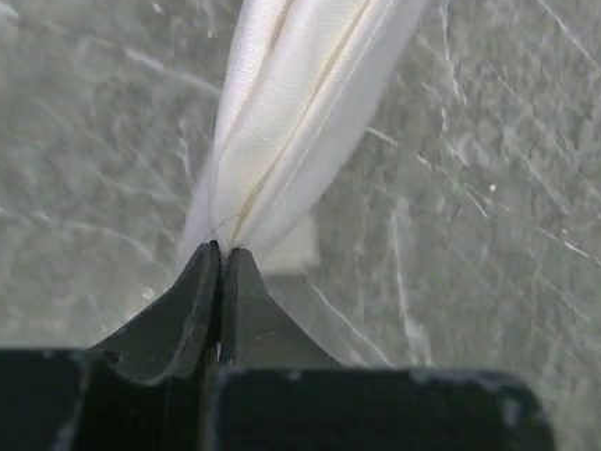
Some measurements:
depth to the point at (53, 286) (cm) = 34.4
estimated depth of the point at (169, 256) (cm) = 36.1
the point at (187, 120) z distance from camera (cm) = 37.8
